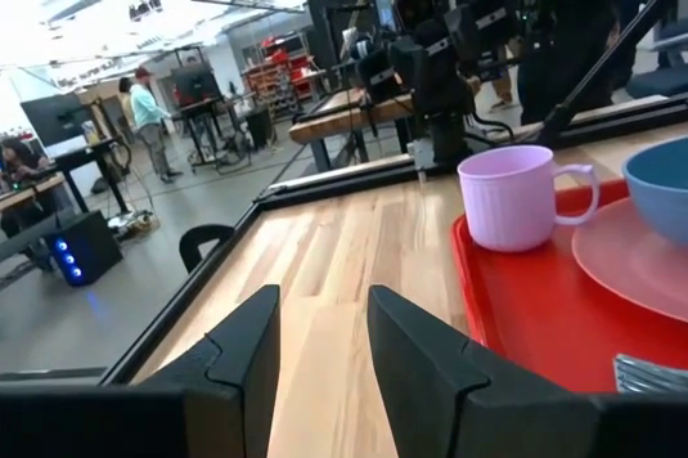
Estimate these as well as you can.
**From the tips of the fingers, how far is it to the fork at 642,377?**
Roughly 27.7 centimeters.

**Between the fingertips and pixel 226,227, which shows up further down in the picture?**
In the picture, the fingertips appear further down.

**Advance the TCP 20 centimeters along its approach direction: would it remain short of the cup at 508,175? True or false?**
true

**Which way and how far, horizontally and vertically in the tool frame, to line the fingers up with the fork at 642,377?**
Shift 21.6 centimeters right and 12.2 centimeters down.

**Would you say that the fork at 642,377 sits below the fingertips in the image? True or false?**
True.

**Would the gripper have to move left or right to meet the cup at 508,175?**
The answer is right.

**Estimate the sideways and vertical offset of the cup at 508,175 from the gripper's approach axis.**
The gripper should go 21.0 centimeters right and 3.2 centimeters down.

